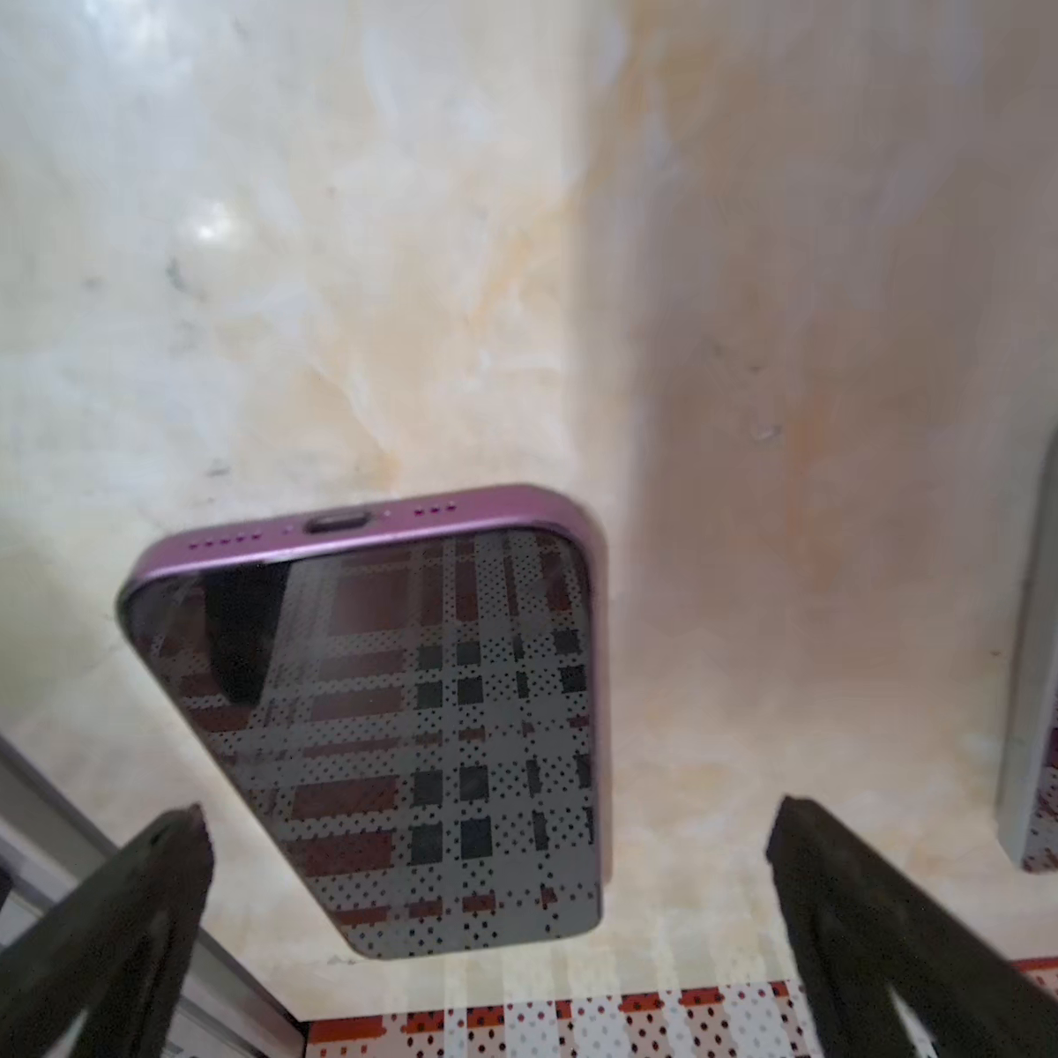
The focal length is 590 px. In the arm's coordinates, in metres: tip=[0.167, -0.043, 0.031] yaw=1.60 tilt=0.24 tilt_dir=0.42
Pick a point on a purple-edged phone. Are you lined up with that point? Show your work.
Purple-edged phone: at (372, 648)
Where the gripper would land: (473, 717)
Offset right in the picture ≈ -0.017 m
Offset up in the picture ≈ 0.021 m
Picture right, in the arm's axes = (cos(yaw), sin(yaw)) = (cos(1.60), sin(1.60)) = (-0.029, 1.000)
Picture up, in the arm's axes = (-sin(yaw), cos(yaw)) = (-1.000, -0.029)
Move = offset right × picture right + offset up × picture up = -0.017 × (-0.029, 1.000) + 0.021 × (-1.000, -0.029) = (-0.021, -0.018) m
Goal = tip + move = (0.167, -0.043) + (-0.021, -0.018) = (0.146, -0.061) m
Distance to move = √((-0.021)² + (-0.018)²) = 0.028 m
Lined up (within 0.02 m)? 0.028 ≥ 0.02, so no
